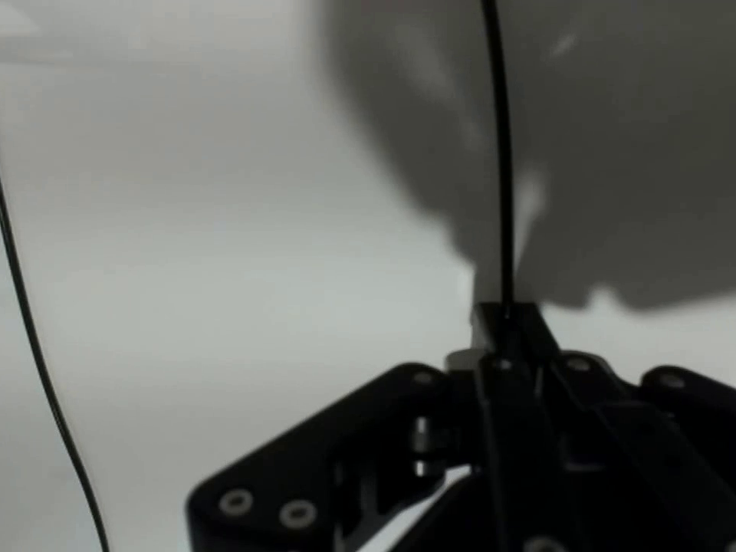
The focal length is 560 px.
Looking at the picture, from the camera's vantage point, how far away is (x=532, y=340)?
0.144 metres

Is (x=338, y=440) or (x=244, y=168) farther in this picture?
(x=244, y=168)

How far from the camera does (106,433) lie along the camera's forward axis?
0.333 m

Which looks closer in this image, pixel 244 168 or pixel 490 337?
pixel 490 337

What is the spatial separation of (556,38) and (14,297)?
30.2 cm

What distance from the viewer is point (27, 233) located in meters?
0.285

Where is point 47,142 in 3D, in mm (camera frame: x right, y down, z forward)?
(-134, -56, 250)

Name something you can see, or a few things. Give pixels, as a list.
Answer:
- cable (505, 177)

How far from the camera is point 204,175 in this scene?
0.215m

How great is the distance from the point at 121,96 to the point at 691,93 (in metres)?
0.192

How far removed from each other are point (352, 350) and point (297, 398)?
43 mm

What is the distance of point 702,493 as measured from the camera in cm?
7.6

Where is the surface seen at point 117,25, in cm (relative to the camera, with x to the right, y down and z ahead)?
(-8.7, -8.8, 20.5)

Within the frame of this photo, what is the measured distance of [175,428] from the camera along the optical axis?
299 millimetres

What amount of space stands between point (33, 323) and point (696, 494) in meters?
0.330

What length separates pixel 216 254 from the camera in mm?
230

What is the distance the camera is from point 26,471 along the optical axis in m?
0.407

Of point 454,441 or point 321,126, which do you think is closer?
point 454,441
